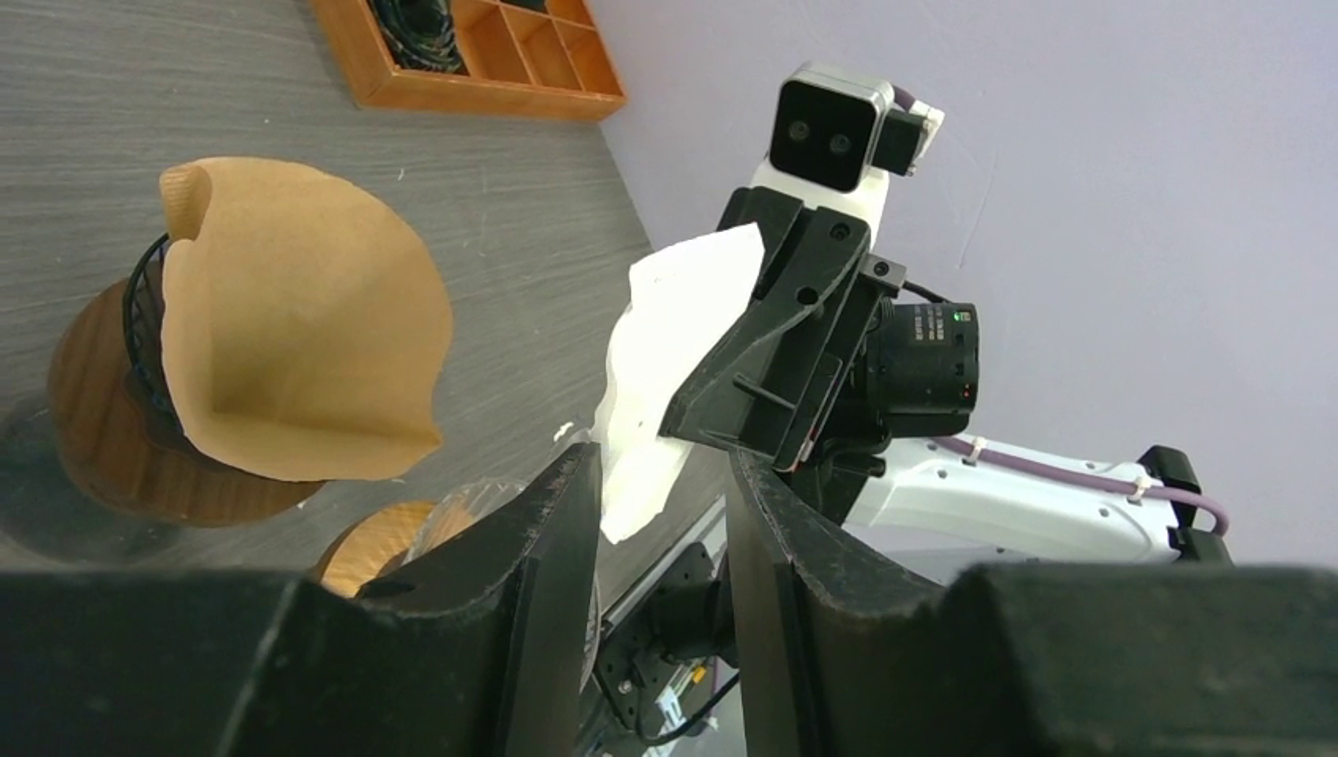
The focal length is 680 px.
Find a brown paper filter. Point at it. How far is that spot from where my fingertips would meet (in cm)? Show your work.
Where the fingertips would meet: pixel (657, 464), depth ≈ 14.9 cm
Brown paper filter: pixel (303, 292), depth ≈ 25.0 cm
Ahead = object depth - fingertip depth = 25.0 - 14.9 = 10.1 cm
Right of the fingertips ≈ -13.2 cm
Down from the fingertips ≈ -5.1 cm
Distance = √(ahead² + right² + down²) = √(10.1² + (-13.2)² + (-5.1)²) = 17.4 cm
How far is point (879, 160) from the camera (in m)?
0.280
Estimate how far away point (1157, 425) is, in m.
0.664
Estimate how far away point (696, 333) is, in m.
0.202
